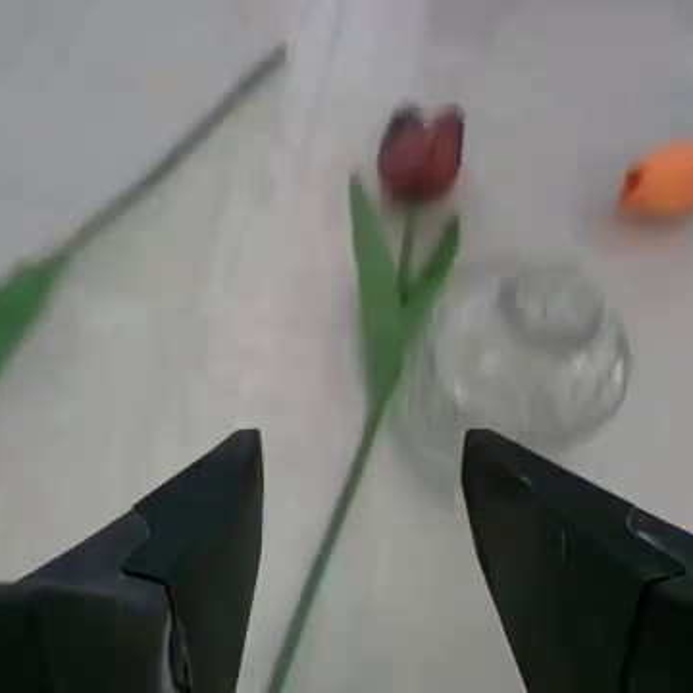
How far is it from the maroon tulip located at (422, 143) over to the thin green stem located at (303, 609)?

207 mm

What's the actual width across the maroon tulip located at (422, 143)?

39 mm

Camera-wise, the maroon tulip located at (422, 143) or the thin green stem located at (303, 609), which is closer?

the thin green stem

